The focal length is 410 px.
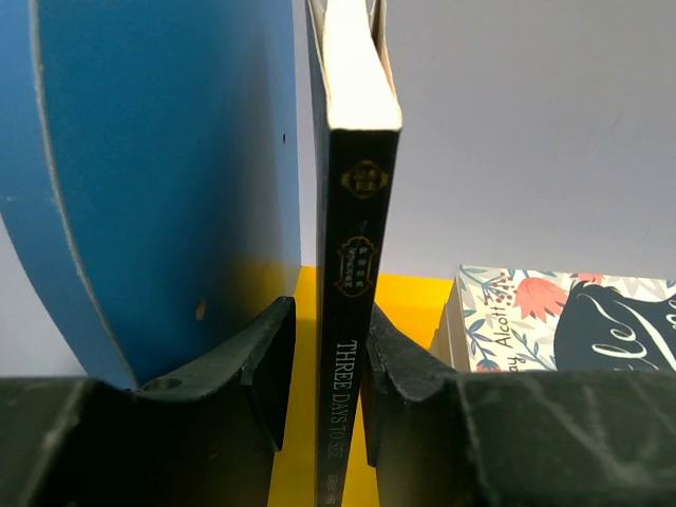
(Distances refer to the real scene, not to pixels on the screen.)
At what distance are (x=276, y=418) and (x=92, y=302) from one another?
0.05 m

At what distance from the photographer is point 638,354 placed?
7.39 inches

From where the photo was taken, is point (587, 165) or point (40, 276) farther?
point (587, 165)

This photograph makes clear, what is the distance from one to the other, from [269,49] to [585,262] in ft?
1.90

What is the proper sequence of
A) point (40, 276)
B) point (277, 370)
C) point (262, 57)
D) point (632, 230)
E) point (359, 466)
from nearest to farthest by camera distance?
point (40, 276) → point (277, 370) → point (262, 57) → point (359, 466) → point (632, 230)

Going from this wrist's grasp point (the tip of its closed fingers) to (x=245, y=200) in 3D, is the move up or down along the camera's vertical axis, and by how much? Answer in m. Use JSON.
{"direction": "up", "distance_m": 0.040}

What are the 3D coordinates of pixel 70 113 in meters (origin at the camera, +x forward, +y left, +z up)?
(0.066, 0.043, 0.023)

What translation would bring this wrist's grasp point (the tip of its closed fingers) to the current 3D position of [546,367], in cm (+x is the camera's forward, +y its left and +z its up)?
(3.2, -9.7, -3.1)

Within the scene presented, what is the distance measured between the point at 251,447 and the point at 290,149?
19.8 cm

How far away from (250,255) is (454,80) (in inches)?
15.02

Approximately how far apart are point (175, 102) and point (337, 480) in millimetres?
127

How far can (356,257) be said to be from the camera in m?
0.07

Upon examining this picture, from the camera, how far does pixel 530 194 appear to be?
1.767ft

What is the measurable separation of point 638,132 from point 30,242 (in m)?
0.58

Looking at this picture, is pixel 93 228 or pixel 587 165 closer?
pixel 93 228

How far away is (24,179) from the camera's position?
2.50 inches

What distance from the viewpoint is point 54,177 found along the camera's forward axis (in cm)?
6.5

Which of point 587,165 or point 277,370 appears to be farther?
point 587,165

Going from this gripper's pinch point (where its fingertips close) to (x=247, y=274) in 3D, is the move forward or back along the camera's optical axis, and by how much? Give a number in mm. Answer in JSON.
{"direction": "forward", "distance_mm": 27}

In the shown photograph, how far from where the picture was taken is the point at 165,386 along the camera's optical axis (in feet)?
0.24

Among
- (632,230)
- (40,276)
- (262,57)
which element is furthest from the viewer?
(632,230)

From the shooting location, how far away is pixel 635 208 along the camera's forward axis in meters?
0.53

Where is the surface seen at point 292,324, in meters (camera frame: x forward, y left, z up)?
(0.135, 0.016, -0.021)

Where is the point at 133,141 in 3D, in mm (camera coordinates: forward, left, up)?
(84, 42, 24)

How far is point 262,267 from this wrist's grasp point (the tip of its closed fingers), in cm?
6.2

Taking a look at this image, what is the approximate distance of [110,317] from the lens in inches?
3.27

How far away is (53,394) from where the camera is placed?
0.03m
